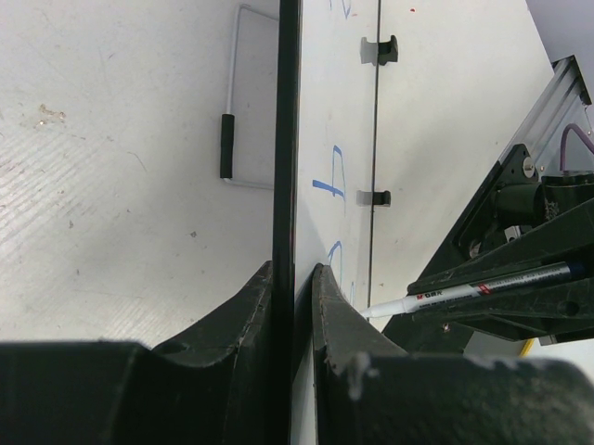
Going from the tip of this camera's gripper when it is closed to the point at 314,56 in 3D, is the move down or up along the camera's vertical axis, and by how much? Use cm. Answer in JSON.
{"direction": "up", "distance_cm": 7.2}

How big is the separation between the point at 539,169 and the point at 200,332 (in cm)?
64.8

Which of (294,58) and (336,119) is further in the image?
(336,119)

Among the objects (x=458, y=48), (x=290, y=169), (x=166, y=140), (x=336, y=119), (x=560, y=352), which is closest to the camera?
(x=290, y=169)

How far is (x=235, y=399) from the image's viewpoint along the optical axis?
0.067 m

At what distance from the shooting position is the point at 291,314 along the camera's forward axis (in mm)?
111

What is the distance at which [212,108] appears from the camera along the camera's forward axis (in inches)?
12.95

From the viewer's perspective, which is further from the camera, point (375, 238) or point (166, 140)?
point (375, 238)

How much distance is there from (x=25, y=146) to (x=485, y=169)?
499 millimetres

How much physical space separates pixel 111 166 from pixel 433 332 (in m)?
0.387

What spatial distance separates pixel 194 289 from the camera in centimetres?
32.4

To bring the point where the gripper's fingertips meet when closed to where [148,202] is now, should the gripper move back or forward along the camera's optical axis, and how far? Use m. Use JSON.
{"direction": "forward", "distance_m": 0.155}

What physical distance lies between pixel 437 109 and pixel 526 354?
1.281 feet

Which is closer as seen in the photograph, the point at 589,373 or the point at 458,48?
the point at 458,48

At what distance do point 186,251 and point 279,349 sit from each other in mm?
225

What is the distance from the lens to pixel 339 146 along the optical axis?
7.27 inches

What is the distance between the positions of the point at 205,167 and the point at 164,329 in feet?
0.431

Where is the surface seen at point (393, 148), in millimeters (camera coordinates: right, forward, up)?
(106, 435, 80)

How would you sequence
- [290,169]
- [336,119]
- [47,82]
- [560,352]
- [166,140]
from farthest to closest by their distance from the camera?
[560,352] > [166,140] > [47,82] > [336,119] > [290,169]

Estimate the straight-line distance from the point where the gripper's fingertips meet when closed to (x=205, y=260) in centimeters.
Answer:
19.3

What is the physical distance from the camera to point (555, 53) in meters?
0.635

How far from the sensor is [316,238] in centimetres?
13.8

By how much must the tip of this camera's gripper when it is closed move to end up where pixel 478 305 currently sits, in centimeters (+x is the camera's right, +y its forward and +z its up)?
(10.2, 7.1, -2.8)

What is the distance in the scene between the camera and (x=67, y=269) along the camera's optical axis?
0.278m

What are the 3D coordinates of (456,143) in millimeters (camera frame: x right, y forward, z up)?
(197, 490, 98)

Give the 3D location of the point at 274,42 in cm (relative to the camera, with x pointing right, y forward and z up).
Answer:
(-2.0, 35.7, 16.0)

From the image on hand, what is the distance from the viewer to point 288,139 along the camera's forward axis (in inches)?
4.32
